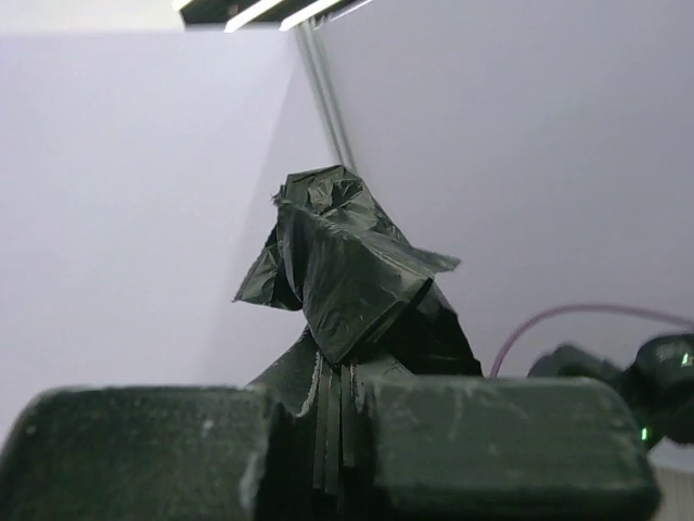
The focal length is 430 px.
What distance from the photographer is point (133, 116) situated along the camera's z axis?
590 millimetres

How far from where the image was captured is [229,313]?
27.51 inches

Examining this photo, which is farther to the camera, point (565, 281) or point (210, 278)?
point (565, 281)

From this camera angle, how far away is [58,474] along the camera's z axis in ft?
0.10

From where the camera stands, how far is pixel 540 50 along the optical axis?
660 mm

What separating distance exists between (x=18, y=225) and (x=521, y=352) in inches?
34.33

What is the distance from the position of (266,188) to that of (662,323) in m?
0.73

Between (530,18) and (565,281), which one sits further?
(565,281)

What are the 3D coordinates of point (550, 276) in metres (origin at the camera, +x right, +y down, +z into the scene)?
(0.377, 0.025, 0.790)

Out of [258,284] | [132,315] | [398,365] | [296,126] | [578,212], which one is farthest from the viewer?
[296,126]

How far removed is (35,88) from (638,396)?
0.72 meters

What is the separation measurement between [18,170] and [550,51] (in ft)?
2.44

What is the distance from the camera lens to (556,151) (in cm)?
70.1

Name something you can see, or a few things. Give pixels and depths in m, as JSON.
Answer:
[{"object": "bag", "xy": [347, 271], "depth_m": 0.104}]

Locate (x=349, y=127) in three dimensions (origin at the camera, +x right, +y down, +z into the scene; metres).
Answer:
(0.004, -0.289, 0.909)

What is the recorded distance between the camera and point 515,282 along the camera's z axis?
83.3cm

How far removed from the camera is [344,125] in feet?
3.00

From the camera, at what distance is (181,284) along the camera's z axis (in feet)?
2.08
